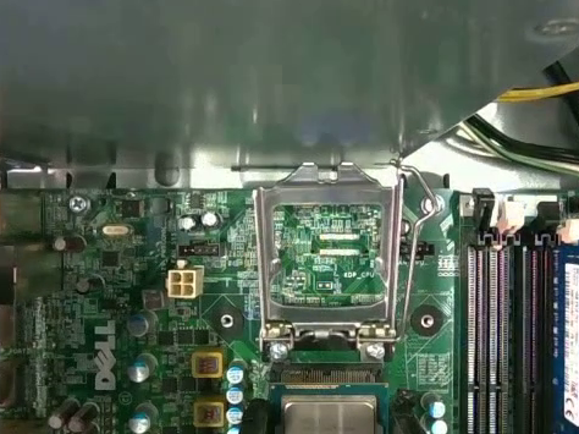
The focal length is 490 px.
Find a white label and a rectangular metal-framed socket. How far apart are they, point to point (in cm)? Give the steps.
White label: at (572, 410), depth ≈ 16.0 cm
Rectangular metal-framed socket: at (368, 324), depth ≈ 17.8 cm
Offset in the image plane ≈ 7.1 cm
Depth offset = 17.8 - 16.0 = 1.8 cm
Distance = √(offset in the image plane² + depth offset²) = √(7.1² + 1.8²) = 7.3 cm
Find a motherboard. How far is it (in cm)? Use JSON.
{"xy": [145, 358], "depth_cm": 18.1}
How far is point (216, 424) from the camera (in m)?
0.174
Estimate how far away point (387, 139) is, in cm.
12.8
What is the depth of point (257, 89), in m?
0.080
